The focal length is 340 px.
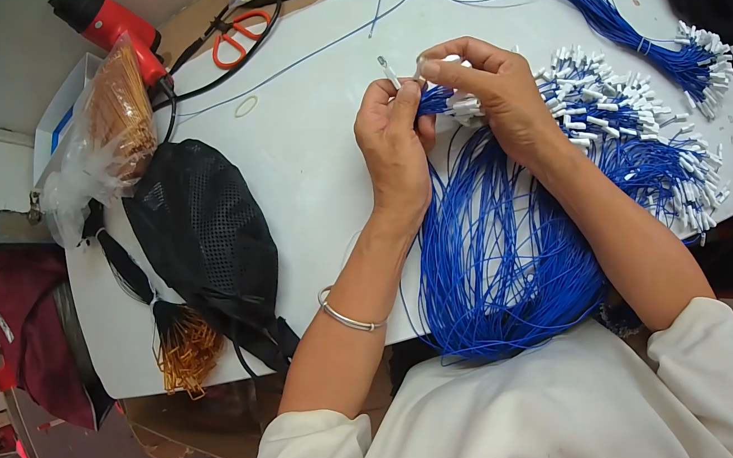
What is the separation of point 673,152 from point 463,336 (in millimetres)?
296

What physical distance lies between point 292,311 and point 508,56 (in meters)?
0.318

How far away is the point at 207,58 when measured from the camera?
15.85 inches

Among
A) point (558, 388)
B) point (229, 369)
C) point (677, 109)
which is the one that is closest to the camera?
point (558, 388)

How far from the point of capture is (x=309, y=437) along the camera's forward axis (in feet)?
0.786

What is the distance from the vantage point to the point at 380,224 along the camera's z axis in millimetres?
272

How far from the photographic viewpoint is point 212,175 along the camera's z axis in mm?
319

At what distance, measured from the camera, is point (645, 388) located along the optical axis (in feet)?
0.556

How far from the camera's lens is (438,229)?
1.023 feet

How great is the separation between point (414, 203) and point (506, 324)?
15.6 cm

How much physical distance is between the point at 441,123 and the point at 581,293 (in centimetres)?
21.4

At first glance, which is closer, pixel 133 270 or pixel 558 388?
pixel 558 388

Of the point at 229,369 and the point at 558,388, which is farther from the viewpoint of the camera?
the point at 229,369

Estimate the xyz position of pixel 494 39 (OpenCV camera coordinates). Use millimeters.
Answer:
(128, -203, 305)

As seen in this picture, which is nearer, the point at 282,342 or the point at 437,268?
the point at 437,268

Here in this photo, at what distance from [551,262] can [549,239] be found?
0.85 inches

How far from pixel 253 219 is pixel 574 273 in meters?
0.308

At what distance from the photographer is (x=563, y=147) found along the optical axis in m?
0.225

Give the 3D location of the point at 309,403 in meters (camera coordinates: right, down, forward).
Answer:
(-0.054, 0.154, 0.276)

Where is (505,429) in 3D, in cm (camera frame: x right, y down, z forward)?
(9.2, 13.6, 19.0)

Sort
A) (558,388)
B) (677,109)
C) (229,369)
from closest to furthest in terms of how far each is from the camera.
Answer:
1. (558,388)
2. (677,109)
3. (229,369)

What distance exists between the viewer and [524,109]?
0.220 metres

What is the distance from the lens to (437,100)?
27.1 centimetres
